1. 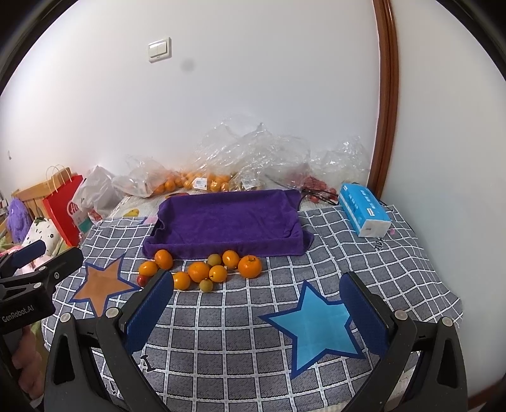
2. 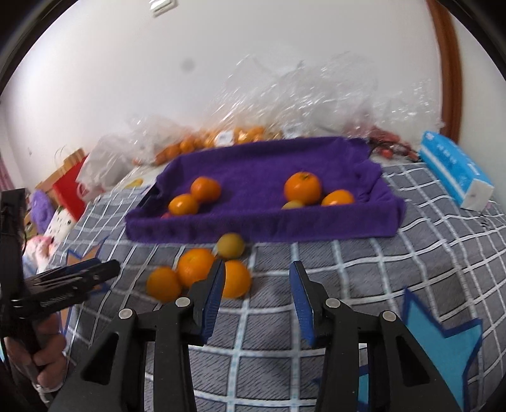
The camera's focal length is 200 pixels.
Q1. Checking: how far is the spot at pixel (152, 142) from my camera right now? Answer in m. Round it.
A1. 0.39 meters from the camera.

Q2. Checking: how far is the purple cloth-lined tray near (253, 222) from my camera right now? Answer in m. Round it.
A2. The camera is 0.19 meters from the purple cloth-lined tray near (253, 222).

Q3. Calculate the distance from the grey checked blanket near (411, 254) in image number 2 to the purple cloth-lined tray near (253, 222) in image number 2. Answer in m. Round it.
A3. About 0.17 meters, straight-line.

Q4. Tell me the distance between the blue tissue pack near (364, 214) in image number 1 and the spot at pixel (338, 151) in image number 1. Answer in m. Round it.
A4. About 0.28 meters.

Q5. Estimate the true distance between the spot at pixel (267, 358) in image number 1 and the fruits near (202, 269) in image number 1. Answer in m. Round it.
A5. It's about 0.19 meters.

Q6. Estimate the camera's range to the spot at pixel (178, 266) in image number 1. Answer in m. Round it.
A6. About 0.36 meters.

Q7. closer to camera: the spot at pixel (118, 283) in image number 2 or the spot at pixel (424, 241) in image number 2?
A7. The spot at pixel (424, 241) in image number 2 is closer.

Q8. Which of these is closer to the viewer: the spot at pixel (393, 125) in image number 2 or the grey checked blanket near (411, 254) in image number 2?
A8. Looks like the grey checked blanket near (411, 254) in image number 2.

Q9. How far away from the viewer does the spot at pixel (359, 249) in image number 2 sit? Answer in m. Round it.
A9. Close to 0.17 meters.

